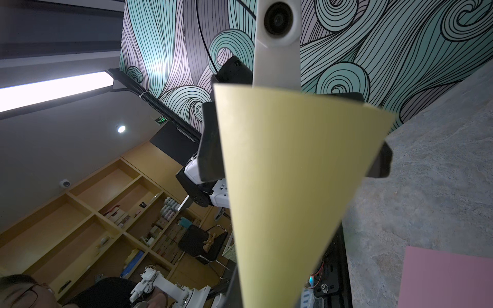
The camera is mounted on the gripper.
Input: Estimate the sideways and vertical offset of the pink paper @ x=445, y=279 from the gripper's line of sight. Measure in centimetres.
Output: right: 26.5, down: 16.3
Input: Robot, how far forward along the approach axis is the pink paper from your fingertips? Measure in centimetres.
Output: 7.7
